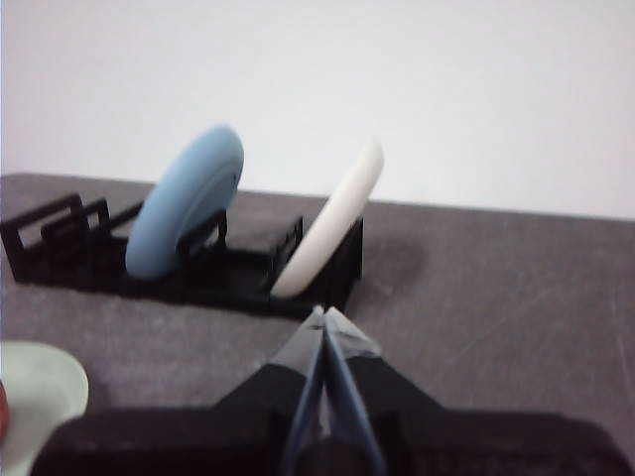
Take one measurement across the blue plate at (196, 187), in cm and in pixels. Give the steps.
True span: about 17.9 cm
Edges: (127, 270), (238, 139)
Apparent span = sqrt((238 - 127)^2 + (270 - 139)^2) = 172 px
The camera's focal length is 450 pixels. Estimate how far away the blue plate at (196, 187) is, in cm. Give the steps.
Distance = focal length * true span / apparent span = 450 * 17.9 / 172 = 46.8 cm
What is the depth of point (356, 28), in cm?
70.5
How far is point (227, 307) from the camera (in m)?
0.483
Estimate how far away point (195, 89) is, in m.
0.802
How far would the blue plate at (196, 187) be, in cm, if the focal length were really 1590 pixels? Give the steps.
Distance = focal length * true span / apparent span = 1590 * 17.9 / 172 = 165.5 cm
